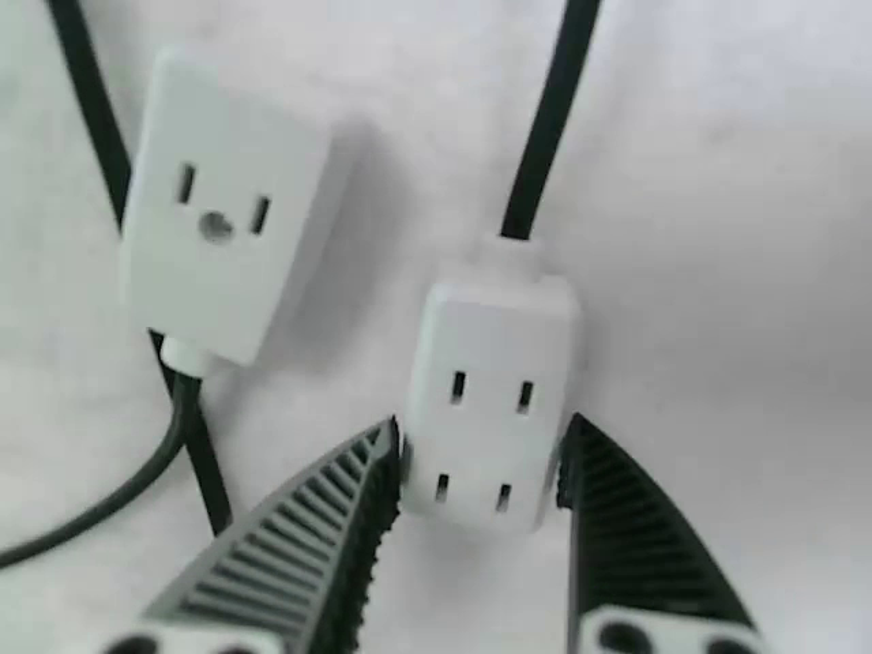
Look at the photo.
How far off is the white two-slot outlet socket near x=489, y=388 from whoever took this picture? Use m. 0.110
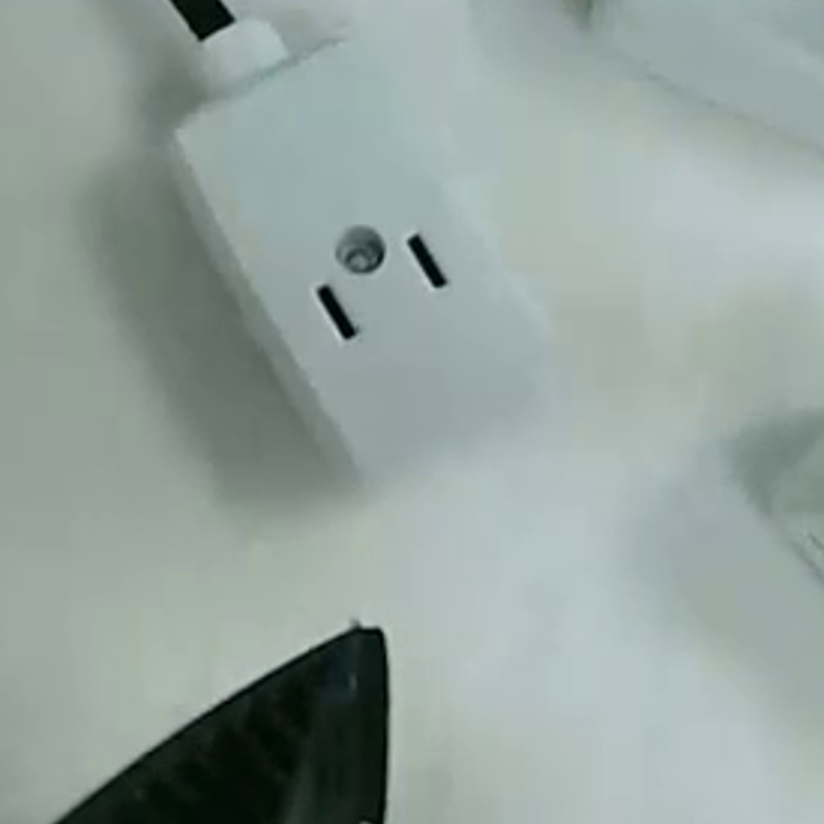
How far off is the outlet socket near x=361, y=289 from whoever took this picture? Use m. 0.158
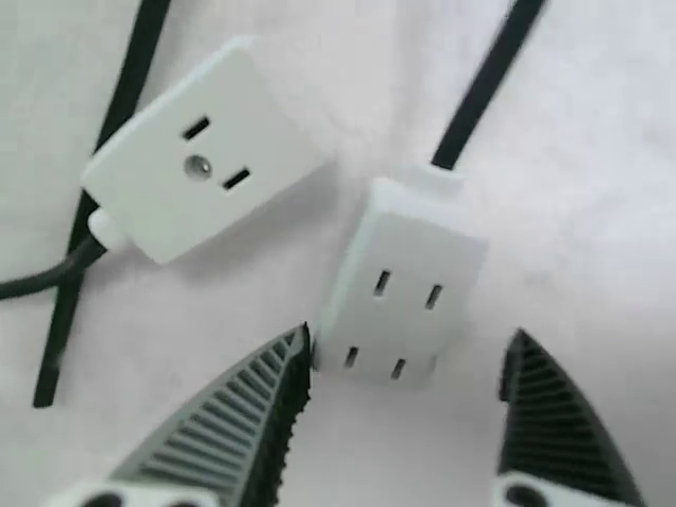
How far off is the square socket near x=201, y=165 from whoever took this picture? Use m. 0.096
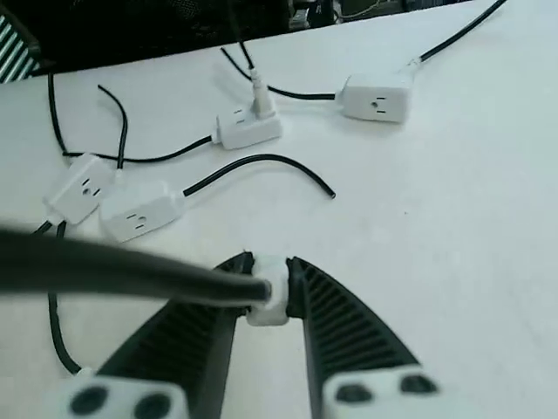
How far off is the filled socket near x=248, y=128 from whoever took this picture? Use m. 0.284
